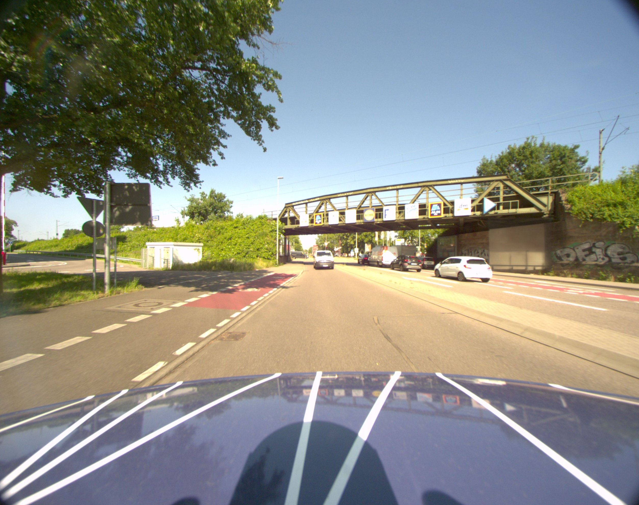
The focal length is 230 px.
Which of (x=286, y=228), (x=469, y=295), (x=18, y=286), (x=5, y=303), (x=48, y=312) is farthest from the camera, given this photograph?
(x=286, y=228)

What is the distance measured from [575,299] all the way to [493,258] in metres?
15.7

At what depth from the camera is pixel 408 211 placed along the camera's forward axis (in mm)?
23466

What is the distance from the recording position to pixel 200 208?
65.1 meters

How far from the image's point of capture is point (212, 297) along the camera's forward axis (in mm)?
8474

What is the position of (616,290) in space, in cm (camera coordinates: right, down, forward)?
(1556, 198, 1214)

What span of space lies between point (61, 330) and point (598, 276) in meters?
24.8

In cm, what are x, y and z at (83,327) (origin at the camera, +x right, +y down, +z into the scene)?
(-501, 159, 492)

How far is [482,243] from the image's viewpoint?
2427cm

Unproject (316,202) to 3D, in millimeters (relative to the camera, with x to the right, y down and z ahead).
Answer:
(-458, -6470, 30105)

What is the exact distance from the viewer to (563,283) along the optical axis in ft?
48.1

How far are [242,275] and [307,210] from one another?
16612 millimetres

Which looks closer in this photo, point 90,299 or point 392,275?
point 90,299

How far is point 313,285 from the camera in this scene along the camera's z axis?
12425mm

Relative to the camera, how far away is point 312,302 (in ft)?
26.4

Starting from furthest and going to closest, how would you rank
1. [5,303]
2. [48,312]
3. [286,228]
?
[286,228] → [5,303] → [48,312]

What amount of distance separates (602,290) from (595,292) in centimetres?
131

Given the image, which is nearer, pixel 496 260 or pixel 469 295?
pixel 469 295

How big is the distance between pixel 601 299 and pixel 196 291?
16087 mm

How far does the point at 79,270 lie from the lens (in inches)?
772

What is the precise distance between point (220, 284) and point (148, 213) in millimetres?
4905

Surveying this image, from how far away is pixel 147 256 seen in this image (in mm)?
23209
